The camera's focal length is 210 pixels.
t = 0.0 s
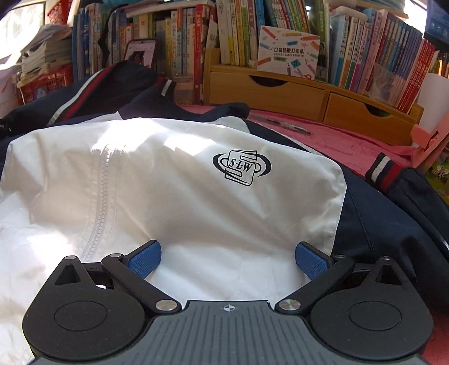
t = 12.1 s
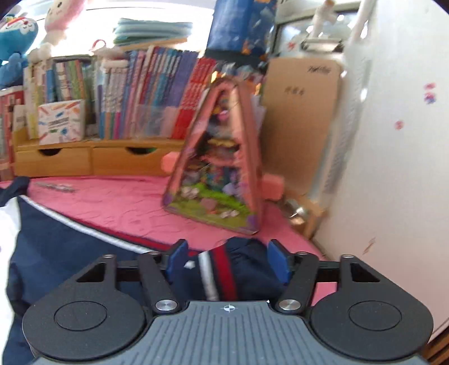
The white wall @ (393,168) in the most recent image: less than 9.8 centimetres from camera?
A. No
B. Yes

A

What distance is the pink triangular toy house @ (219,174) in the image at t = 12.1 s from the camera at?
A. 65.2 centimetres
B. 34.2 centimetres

B

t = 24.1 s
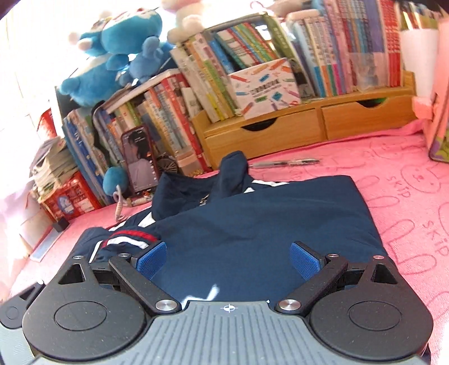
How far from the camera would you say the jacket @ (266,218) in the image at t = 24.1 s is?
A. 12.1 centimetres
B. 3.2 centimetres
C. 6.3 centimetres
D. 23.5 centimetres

D

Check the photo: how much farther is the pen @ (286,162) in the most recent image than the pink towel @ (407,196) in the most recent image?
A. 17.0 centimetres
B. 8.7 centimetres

A

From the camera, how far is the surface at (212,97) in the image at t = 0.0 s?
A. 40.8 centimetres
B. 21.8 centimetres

A

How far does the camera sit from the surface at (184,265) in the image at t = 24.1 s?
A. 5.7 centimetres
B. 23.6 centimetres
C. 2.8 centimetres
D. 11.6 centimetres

B

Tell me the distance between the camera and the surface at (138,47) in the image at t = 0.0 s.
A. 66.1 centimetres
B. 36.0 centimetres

B

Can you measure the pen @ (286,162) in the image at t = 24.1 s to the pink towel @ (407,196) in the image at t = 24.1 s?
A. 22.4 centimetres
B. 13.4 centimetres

A

